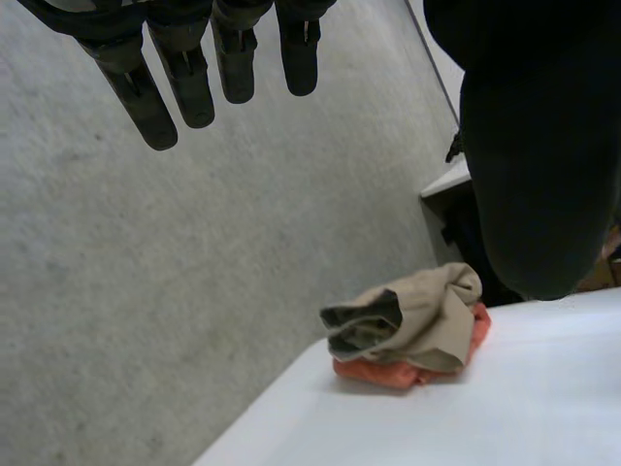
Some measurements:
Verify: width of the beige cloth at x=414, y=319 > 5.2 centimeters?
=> Yes
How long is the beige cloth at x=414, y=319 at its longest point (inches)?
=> About 8.8 inches
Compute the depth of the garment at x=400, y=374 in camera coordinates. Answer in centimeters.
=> About 53.9 centimeters
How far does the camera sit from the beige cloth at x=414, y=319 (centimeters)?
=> About 50.6 centimeters
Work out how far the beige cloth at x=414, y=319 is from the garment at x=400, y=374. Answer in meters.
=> About 0.091 meters
